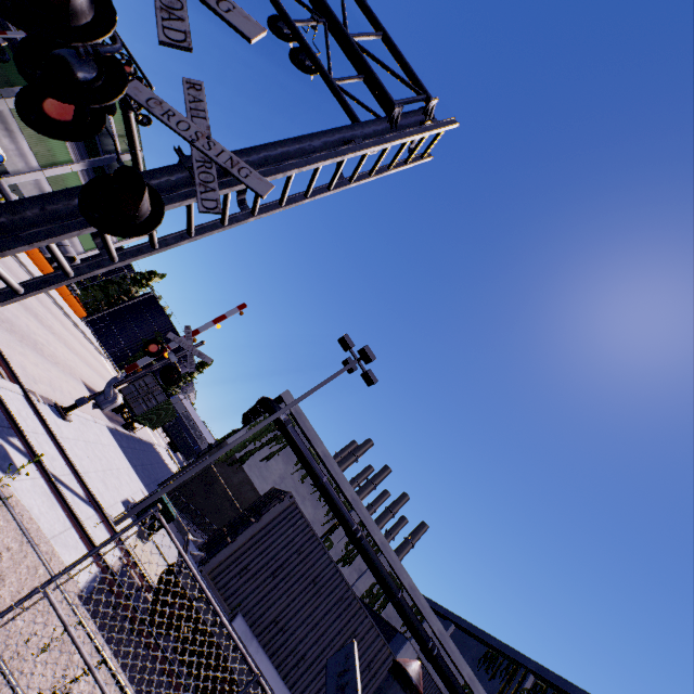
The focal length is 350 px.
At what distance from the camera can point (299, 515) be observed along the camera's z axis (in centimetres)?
926

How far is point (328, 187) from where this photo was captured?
5660mm

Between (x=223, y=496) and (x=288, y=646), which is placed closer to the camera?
(x=288, y=646)

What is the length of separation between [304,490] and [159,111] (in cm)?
2645

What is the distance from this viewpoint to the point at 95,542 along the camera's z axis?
763cm

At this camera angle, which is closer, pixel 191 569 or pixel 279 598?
pixel 191 569

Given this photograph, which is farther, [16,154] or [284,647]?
[16,154]

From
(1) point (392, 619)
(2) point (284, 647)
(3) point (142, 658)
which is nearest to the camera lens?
(3) point (142, 658)

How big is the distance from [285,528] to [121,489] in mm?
8309

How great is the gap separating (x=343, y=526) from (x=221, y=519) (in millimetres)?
8601

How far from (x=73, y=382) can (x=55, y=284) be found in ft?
62.0

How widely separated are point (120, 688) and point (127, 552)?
4.69 m

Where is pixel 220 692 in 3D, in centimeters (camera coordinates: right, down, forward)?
(-274, 749, 752)

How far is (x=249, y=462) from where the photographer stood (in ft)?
84.0

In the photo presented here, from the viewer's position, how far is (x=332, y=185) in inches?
222

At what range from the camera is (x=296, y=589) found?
28.6ft

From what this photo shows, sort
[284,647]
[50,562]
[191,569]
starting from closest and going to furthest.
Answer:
[191,569] → [50,562] → [284,647]

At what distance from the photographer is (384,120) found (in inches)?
230

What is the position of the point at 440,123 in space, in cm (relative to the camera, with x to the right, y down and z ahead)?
(165, -393, 609)

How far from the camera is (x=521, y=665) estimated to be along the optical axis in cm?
2952

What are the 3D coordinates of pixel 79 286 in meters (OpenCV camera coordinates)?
(-49.40, -11.12, 64.12)

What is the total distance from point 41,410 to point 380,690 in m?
12.8

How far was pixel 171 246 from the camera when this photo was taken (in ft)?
14.6
